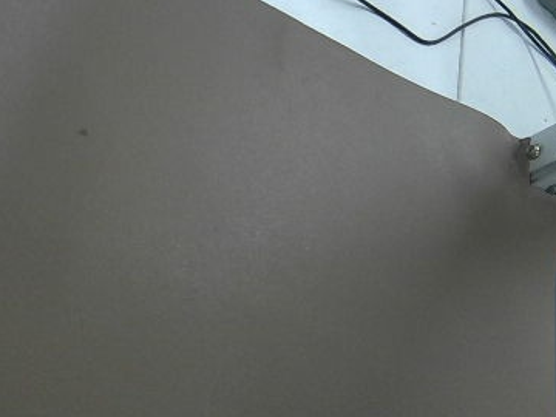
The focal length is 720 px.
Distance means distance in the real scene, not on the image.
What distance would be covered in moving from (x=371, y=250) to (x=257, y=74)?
10.3 centimetres

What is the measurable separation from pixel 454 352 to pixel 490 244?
0.07 metres

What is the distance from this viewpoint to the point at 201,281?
0.30 metres

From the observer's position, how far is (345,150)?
368mm

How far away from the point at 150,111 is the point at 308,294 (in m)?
0.11

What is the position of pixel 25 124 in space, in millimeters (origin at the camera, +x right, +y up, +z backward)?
(-102, 34, -282)

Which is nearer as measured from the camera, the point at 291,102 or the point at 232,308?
the point at 232,308

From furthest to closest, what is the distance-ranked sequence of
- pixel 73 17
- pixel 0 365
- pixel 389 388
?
pixel 389 388, pixel 73 17, pixel 0 365

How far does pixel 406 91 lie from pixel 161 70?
15.0cm

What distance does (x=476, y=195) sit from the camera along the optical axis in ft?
1.33

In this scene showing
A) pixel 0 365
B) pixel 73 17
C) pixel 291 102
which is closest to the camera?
pixel 0 365

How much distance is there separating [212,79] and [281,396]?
14.7 cm

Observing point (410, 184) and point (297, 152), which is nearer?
point (297, 152)

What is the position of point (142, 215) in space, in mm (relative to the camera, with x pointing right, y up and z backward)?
(-56, -3, -296)

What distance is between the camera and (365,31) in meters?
0.57

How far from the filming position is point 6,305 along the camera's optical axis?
0.839ft

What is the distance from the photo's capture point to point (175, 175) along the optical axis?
0.31m

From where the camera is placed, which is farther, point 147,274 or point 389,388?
point 389,388

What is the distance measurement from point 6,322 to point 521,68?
537 mm

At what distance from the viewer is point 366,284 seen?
1.136ft

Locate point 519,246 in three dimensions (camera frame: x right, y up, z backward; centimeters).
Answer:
(13.3, -2.1, -41.1)

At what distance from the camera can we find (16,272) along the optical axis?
261mm

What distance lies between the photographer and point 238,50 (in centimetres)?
35.3
